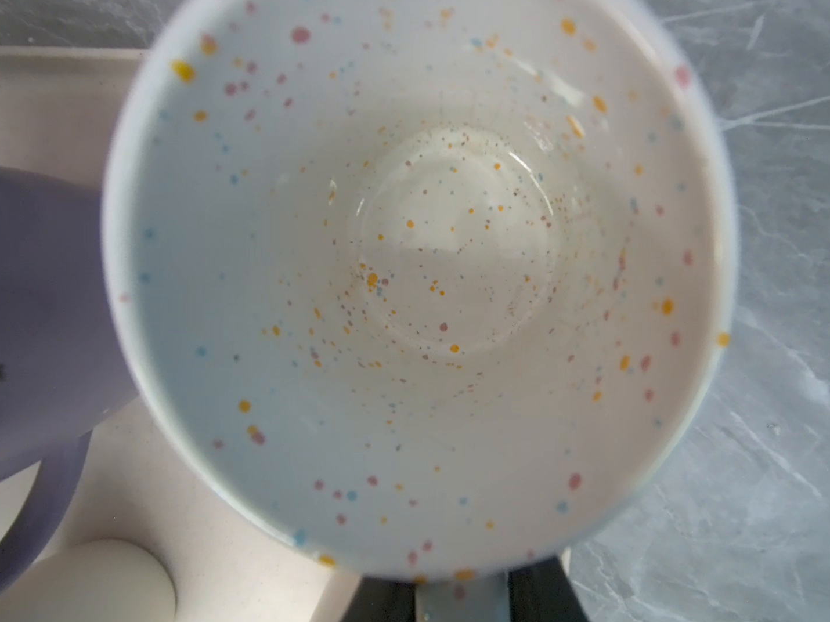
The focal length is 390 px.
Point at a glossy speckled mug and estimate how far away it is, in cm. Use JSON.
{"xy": [420, 222], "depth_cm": 14.1}
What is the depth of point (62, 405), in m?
0.104
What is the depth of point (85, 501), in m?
0.171
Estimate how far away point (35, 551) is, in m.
0.132
